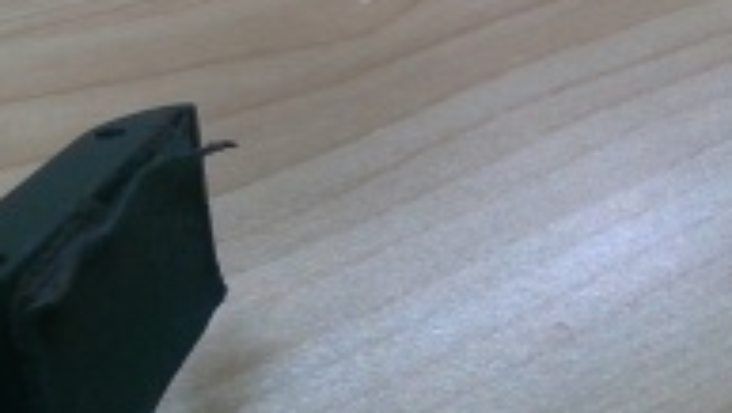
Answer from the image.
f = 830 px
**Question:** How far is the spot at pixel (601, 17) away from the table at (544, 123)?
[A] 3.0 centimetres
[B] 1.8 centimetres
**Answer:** A

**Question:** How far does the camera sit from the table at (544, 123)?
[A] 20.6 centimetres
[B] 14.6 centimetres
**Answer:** B

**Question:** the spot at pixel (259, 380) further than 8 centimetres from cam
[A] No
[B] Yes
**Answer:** B

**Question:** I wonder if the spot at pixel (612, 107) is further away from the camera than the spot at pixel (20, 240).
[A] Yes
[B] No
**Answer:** A

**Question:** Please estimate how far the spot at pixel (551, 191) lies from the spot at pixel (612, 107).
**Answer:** 2.3 centimetres.

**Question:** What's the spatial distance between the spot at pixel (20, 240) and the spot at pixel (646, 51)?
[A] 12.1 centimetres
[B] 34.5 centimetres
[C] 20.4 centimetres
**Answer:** A

